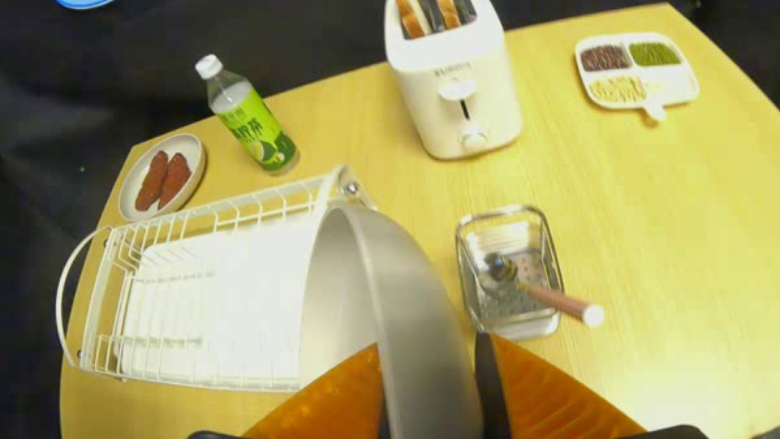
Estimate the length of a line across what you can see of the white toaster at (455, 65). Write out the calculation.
Physical size: about 11.1 cm
Opposite edges: (397, 81), (506, 51)
Size in pixels = sqrt((506 - 397)^2 + (81 - 51)^2) = 113 px
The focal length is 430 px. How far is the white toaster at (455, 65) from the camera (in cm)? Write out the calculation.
Distance from the camera = focal length * physical size / size in pixels = 430 * 11.1 / 113 = 42.2 cm
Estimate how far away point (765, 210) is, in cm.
35.0
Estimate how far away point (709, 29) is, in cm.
83.0
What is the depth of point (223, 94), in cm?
44.5
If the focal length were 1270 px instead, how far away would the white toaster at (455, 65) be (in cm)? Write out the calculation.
Distance from the camera = focal length * physical size / size in pixels = 1270 * 11.1 / 113 = 124.8 cm
